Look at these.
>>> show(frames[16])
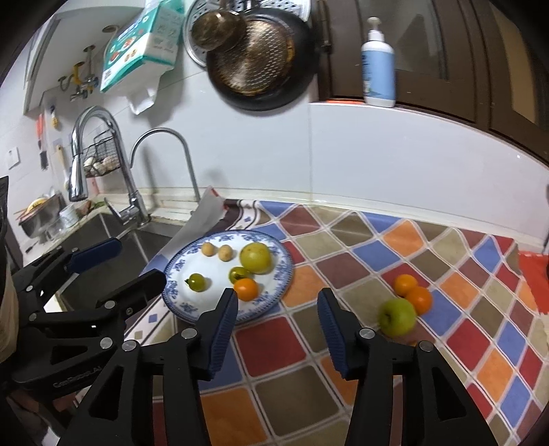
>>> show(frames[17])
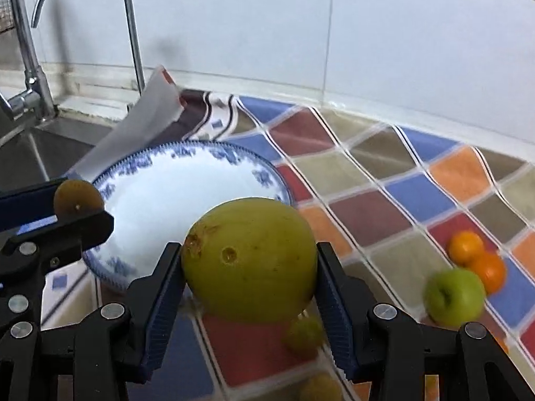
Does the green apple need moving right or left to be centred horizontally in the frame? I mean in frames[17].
left
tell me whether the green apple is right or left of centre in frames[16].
right
